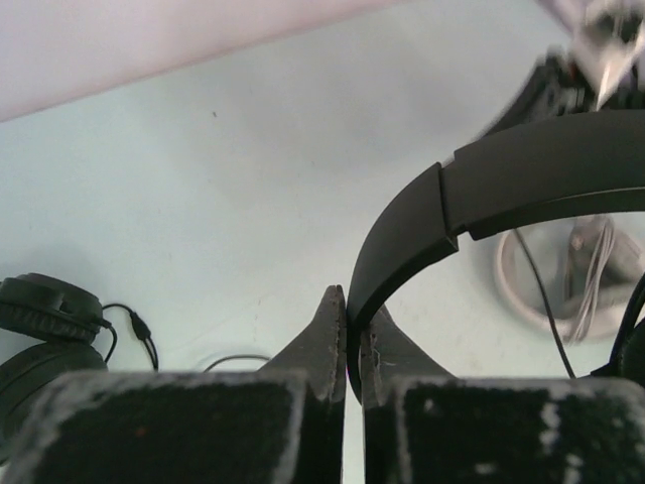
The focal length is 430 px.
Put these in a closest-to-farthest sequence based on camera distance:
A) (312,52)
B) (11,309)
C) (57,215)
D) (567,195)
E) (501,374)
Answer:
1. (567,195)
2. (11,309)
3. (501,374)
4. (57,215)
5. (312,52)

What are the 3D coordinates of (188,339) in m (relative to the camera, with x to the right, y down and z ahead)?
(-0.154, 0.113, 0.520)

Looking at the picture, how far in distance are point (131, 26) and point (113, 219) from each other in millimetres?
263

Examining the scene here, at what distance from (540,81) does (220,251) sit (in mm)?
412

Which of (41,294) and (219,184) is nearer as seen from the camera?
(41,294)

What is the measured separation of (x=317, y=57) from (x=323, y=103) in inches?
3.72

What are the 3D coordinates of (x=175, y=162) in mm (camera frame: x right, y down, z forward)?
(-200, -109, 618)

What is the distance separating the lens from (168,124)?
0.64 meters

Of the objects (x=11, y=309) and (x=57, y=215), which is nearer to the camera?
(x=11, y=309)

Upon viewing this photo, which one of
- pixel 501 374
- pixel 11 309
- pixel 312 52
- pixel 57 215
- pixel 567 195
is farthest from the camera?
pixel 312 52

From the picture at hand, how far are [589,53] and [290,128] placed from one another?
440 mm

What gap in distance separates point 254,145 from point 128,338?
0.30 meters

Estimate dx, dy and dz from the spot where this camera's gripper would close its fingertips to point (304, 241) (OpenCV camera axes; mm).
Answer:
(-34, -19, 430)

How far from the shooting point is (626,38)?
26.0cm

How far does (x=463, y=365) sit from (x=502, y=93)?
18.40 inches

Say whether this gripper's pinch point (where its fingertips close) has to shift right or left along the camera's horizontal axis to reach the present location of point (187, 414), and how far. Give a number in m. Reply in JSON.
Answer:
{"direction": "left", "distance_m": 0.022}

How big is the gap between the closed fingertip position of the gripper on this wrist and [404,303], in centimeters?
41.6

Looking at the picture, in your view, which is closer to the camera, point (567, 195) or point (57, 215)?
point (567, 195)

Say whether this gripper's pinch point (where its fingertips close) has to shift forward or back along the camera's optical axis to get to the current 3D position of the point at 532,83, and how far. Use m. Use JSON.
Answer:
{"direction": "forward", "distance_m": 0.169}

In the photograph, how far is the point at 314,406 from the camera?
4.4 cm

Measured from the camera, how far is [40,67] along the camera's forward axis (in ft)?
1.97

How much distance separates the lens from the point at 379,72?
27.97 inches

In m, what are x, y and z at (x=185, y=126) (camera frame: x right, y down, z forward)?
(-0.195, -0.166, 0.644)

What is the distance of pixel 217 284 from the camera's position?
21.63 inches

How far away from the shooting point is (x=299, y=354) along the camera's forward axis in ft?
0.29

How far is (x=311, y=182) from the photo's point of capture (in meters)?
0.62

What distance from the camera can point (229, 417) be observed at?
33 mm
